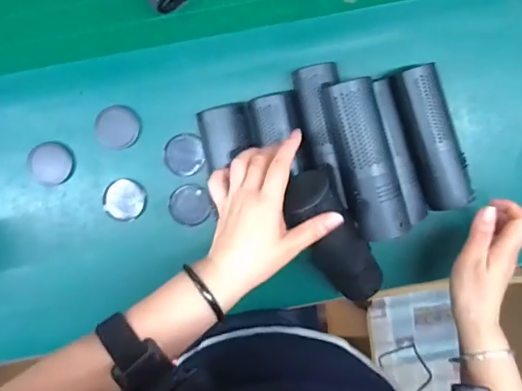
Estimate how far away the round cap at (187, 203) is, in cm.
51.4
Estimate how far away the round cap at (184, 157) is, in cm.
51.4
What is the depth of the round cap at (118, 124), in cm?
50.2
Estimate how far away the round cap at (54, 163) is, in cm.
50.2
